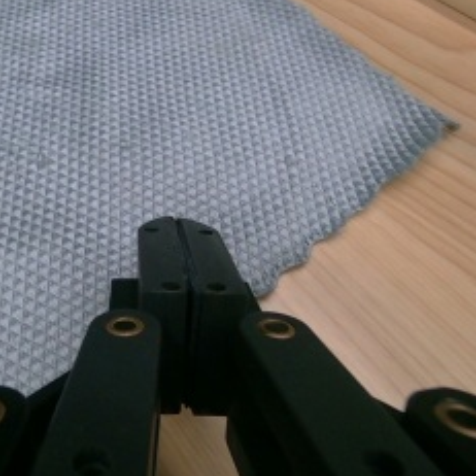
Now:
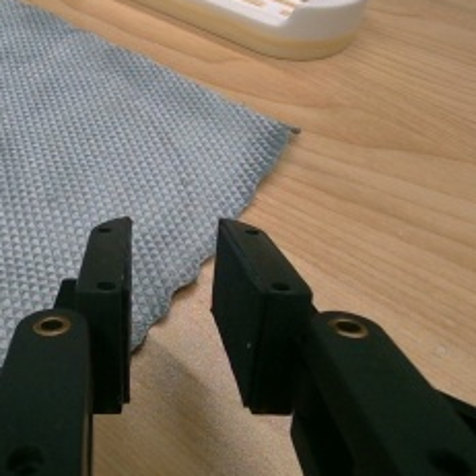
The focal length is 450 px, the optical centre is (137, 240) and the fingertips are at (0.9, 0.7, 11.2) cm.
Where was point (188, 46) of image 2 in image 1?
[414, 20]
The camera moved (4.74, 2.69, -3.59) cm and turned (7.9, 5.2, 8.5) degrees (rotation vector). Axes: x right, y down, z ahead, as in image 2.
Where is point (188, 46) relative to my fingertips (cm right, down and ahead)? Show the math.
Match in image 1: (414, 20)
Lens distortion: small
Corrected for the turn = (414, 20) rotated by (-7.9, -5.2, -8.5) degrees = (320, 69)
Disparity in x = 320 − 188 = 132 px
Pixels from centre = 320 − 137 = 183 px
Depth = (focal length × move right − pixels from centre × move ahead) ÷ disparity = (450 × 4.74 − 183 × (-3.59)) ÷ 132 = (2133 − (-656.97)) ÷ 132 = 2789.97 ÷ 132 = 21.1 cm
Right of the camera = (x − centre x) × depth ÷ focal length = (188 − 137) × 21.1 ÷ 450 = 2.4 cm
Down from the camera = (y − centre y) × depth ÷ focal length = (46 − 240) × 21.1 ÷ 450 = -9.1 cm
Offset = (right, down, depth) − fingertips = (2.4, -9.1, 21.1) − (0.9, 0.7, 11.2) = (1.5, -9.8, 9.9) cm
Between the fingers? no
